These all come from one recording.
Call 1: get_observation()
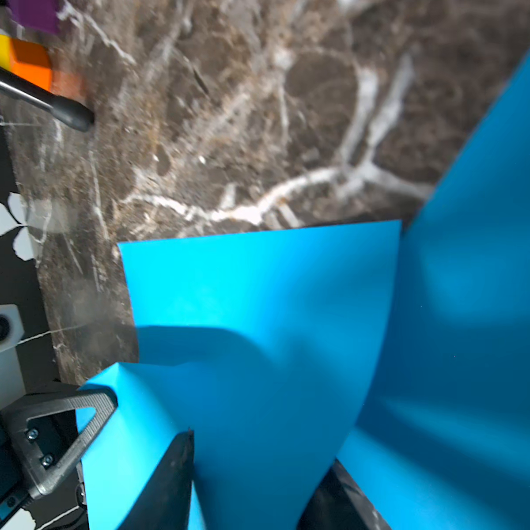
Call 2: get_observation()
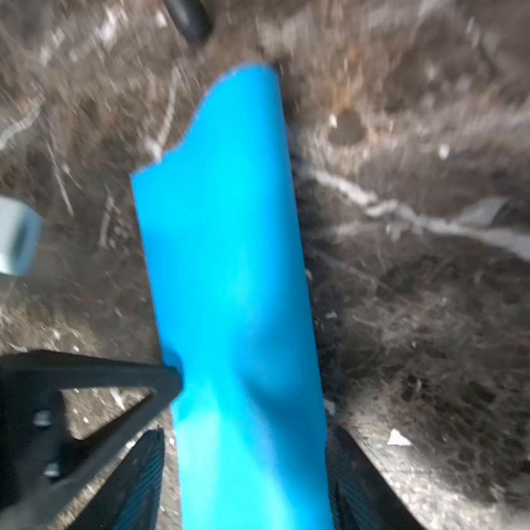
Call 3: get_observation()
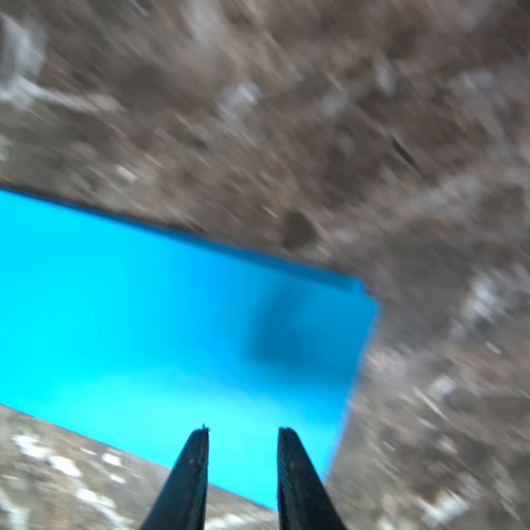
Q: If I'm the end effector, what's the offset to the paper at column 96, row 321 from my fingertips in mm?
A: Left by 71 mm, up by 3 mm and forward by 57 mm
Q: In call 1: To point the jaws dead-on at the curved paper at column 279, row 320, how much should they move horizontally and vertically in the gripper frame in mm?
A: Right by 15 mm and up by 17 mm
